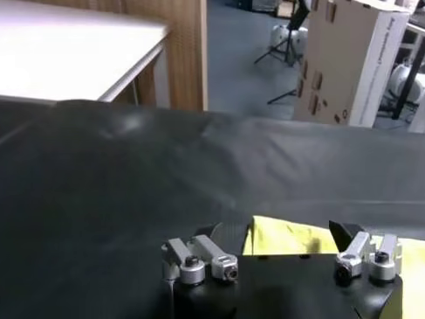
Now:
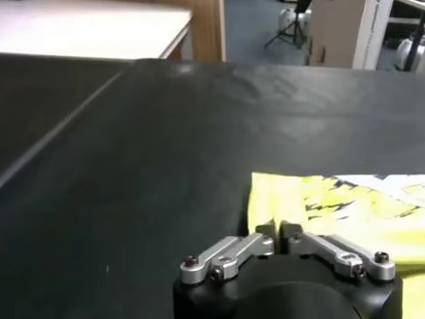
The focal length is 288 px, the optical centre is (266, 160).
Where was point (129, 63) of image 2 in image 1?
[49, 106]
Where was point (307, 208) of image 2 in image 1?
out of view
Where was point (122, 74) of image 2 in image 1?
[22, 131]
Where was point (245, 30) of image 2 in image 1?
[235, 43]
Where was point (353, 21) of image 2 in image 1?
[359, 49]
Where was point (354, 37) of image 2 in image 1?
[359, 67]
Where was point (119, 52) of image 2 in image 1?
[46, 82]
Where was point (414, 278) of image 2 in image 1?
out of view
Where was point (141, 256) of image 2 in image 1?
out of view
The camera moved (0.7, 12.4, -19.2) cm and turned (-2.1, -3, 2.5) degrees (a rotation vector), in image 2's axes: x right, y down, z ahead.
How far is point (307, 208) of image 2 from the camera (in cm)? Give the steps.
Match in image 1: out of view, so can't triangulate
Depth by eye ≈ 28.5 cm
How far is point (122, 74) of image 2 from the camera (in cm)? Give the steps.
Match in image 1: (22, 131)
Lens distortion: small
Corrected for the turn = (22, 131) rotated by (2.1, 3, -2.5) degrees = (45, 132)
Shift in x = 45 - 122 = -77 px
Pixels from centre = 45 - 266 = -221 px
Depth = (focal length · move right - pixels from centre · move ahead) / shift = (288 · 0.7 - (-221) · (-19.2)) / (-77) = (201.6 - 4243.2) / (-77) = -4041.6 / (-77) = 52.5 cm
